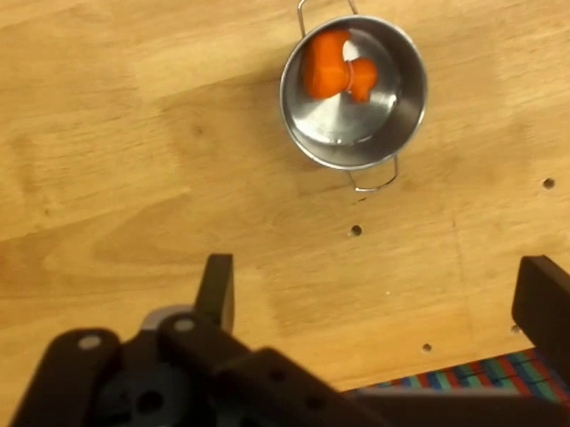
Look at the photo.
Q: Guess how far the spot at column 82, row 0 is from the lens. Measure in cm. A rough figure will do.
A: Approximately 38 centimeters.
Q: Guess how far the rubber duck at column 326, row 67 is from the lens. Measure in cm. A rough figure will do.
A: Approximately 35 centimeters.
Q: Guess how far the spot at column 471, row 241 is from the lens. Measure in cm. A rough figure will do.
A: Approximately 45 centimeters.
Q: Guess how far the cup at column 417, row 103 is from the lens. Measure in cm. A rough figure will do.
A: Approximately 38 centimeters.
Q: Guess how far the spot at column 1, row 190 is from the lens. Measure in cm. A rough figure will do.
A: Approximately 42 centimeters.
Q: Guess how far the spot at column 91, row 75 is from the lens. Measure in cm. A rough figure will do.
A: Approximately 39 centimeters.
